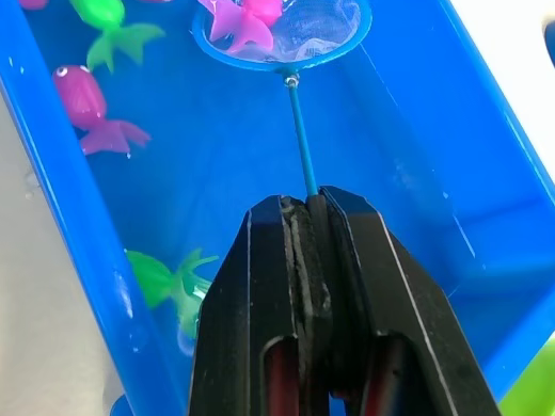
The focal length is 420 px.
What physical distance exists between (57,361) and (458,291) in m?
0.187

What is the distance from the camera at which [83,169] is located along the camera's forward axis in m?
0.105

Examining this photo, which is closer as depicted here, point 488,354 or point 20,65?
point 20,65

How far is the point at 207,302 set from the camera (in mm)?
63

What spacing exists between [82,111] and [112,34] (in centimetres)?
4.0

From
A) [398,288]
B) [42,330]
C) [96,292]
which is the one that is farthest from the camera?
[42,330]

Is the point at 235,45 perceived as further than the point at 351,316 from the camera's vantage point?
Yes

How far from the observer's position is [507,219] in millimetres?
209

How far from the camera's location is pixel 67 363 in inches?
5.81

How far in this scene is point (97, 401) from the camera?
149mm

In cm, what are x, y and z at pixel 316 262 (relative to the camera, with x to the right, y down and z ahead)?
(0.6, 0.9, 7.1)

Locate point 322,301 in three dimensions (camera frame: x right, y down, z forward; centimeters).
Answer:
(0.7, 1.4, 6.5)

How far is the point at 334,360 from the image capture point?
0.065 meters

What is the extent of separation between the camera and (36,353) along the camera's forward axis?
14.4 centimetres

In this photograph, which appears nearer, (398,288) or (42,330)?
(398,288)

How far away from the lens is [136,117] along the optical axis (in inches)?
6.88

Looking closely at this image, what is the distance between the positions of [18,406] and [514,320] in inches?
7.15

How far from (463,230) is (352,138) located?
3.07 inches

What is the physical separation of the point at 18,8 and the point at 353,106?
168mm

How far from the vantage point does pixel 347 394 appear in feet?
0.215

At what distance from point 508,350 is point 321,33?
0.144m

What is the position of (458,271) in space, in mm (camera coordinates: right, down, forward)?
(97, 34, 229)

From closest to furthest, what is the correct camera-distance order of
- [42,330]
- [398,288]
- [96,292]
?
[398,288] → [96,292] → [42,330]
